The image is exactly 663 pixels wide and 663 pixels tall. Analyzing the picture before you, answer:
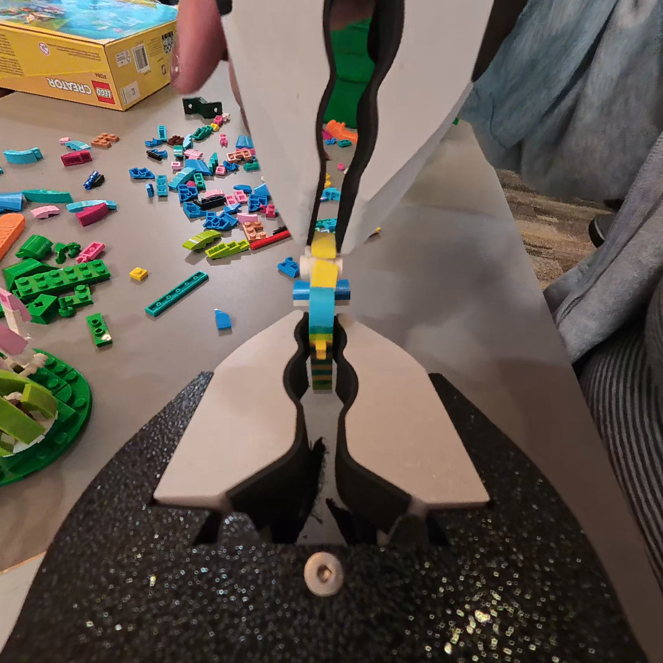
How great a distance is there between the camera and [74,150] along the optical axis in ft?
1.056

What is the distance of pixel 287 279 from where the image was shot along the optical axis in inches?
9.68

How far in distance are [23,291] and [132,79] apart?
1.147 ft

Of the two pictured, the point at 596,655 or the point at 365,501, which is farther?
the point at 365,501

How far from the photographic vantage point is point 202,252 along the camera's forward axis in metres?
0.252

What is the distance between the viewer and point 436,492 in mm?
65

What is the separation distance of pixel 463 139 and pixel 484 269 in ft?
0.987

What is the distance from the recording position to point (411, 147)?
0.094 metres

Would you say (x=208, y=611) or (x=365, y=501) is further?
(x=365, y=501)

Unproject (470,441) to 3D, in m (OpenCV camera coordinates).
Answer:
(0.031, 0.025, 0.076)

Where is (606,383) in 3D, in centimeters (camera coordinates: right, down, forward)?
(17.3, 3.3, 21.6)

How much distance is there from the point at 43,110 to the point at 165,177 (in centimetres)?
20.9

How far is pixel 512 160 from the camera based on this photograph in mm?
291

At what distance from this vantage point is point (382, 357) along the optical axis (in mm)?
102

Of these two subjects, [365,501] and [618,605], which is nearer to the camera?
[618,605]

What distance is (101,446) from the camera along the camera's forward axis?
15.2 centimetres

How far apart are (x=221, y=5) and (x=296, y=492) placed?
11.2 cm

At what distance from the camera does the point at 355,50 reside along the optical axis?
0.396 metres

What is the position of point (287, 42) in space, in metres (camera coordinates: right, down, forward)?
(-0.011, -0.068, 0.081)

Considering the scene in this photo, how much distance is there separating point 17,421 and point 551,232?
7.149 feet

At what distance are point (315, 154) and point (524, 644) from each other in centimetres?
10.4
